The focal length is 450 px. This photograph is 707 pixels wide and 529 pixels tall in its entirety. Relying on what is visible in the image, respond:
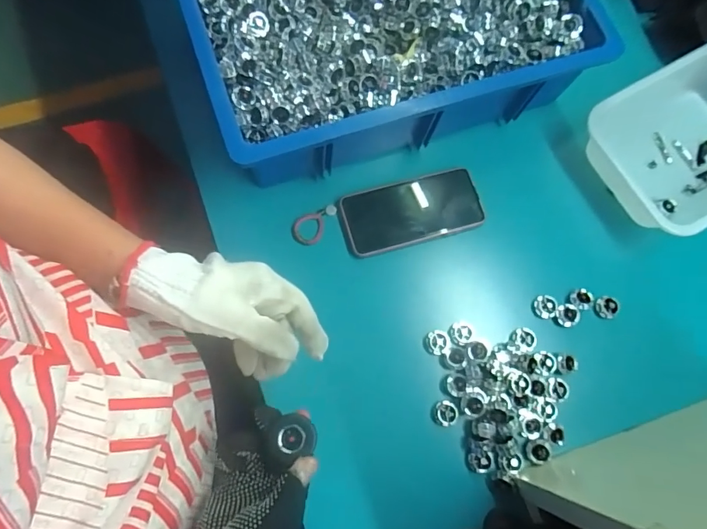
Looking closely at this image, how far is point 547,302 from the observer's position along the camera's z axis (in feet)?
1.793

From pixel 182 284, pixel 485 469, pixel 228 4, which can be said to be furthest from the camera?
pixel 228 4

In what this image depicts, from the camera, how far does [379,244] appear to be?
541 millimetres

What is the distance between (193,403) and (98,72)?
1.783 meters

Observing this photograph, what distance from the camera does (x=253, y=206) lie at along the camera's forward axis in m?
0.575

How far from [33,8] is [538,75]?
1867 millimetres

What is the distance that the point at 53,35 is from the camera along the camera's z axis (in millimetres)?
1642

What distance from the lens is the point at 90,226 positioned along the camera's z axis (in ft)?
1.073

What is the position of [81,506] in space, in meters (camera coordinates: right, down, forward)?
(-0.158, 0.141, 0.264)

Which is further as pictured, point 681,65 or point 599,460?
point 681,65

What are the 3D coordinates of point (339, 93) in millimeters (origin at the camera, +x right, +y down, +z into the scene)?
(-15, -191, 506)

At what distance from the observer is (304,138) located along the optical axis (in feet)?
1.489

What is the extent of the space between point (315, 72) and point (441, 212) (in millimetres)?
220

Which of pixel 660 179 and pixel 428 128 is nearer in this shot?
pixel 428 128

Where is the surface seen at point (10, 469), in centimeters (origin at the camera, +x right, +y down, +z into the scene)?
(-15.6, 9.3, 20.7)

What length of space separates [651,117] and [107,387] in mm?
729

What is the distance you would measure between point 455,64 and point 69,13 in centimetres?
172.5

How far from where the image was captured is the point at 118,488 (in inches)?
10.71

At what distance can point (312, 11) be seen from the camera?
578mm

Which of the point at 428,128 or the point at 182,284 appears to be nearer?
the point at 182,284

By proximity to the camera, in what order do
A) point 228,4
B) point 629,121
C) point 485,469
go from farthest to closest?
point 629,121, point 228,4, point 485,469

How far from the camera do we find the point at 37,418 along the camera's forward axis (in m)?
0.222

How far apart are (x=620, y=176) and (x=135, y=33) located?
176.9cm
